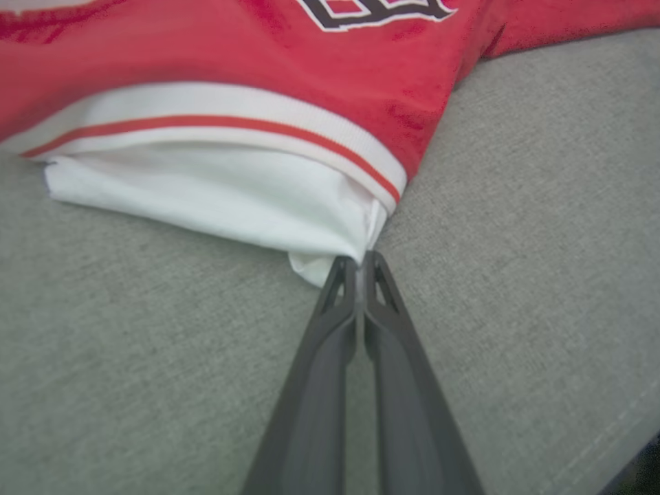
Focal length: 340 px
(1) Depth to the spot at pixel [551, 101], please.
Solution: 145 millimetres
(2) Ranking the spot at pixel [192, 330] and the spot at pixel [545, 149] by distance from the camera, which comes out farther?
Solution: The spot at pixel [545, 149]
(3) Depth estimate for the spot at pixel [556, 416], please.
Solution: 97 millimetres
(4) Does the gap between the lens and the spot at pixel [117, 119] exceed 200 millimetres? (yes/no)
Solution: No
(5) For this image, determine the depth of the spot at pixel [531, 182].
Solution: 127 millimetres
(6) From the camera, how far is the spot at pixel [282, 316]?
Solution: 109 millimetres
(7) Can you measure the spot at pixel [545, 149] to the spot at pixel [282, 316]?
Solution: 128 millimetres
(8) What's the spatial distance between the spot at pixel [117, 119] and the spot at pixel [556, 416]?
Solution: 166 millimetres
